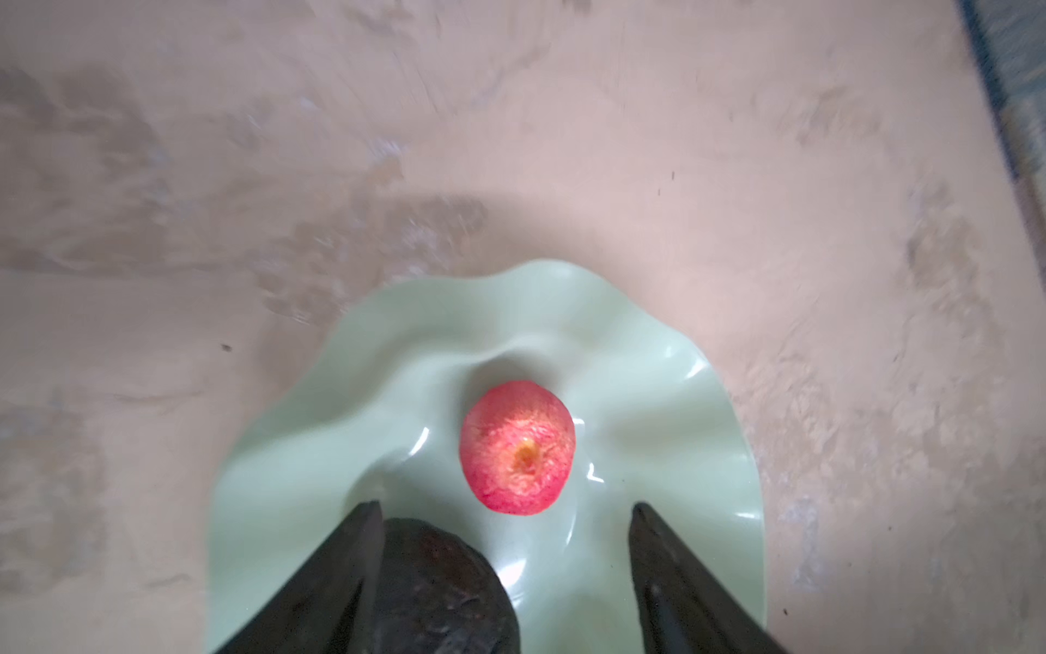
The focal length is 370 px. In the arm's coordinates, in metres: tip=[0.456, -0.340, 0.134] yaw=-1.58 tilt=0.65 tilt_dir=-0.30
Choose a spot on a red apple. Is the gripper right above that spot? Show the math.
Red apple: pixel (518, 447)
Where the gripper would land: (471, 469)
Offset right in the picture ≈ 0.020 m
Offset up in the picture ≈ 0.008 m
Picture right, in the arm's axes = (cos(yaw), sin(yaw)) = (cos(-1.58), sin(-1.58)) = (-0.009, -1.000)
Picture up, in the arm's axes = (-sin(yaw), cos(yaw)) = (1.000, -0.009)
Move = offset right · picture right + offset up · picture up = 0.020 · (-0.009, -1.000) + 0.008 · (1.000, -0.009) = (0.008, -0.020) m
Goal = tip + move = (0.456, -0.340) + (0.008, -0.020) = (0.464, -0.360) m
Distance to move = √(0.008² + (-0.020)²) = 0.022 m
Lined up (within 0.02 m)? 0.022 ≥ 0.02, so no
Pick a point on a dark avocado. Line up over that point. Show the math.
Dark avocado: pixel (447, 583)
Where the gripper would land: (471, 469)
Offset right in the picture ≈ -0.009 m
Offset up in the picture ≈ -0.039 m
Picture right, in the arm's axes = (cos(yaw), sin(yaw)) = (cos(-1.58), sin(-1.58)) = (-0.009, -1.000)
Picture up, in the arm's axes = (-sin(yaw), cos(yaw)) = (1.000, -0.009)
Move = offset right · picture right + offset up · picture up = -0.009 · (-0.009, -1.000) + (-0.039) · (1.000, -0.009) = (-0.039, 0.009) m
Goal = tip + move = (0.456, -0.340) + (-0.039, 0.009) = (0.417, -0.331) m
Distance to move = √((-0.039)² + 0.009²) = 0.040 m
Lined up to begin with (within 0.02 m)? 0.040 ≥ 0.02, so no
